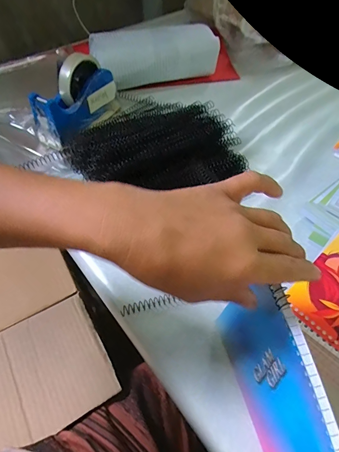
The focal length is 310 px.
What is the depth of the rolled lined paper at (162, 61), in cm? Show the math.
Opposite edges: (93, 57), (219, 39)
Actual size ~ 25.9 cm
Apparent size = sqrt((219 - 93)**2 + (57 - 39)**2) = 127 px
Distance from the camera = focal length * actual size / apparent size = 310 * 25.9 / 127 = 63.2 cm
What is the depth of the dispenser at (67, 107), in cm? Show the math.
Opposite edges: (108, 70), (39, 140)
Actual size ~ 16.7 cm
Apparent size = sqrt((108 - 39)**2 + (140 - 70)**2) = 98 px
Distance from the camera = focal length * actual size / apparent size = 310 * 16.7 / 98 = 52.8 cm
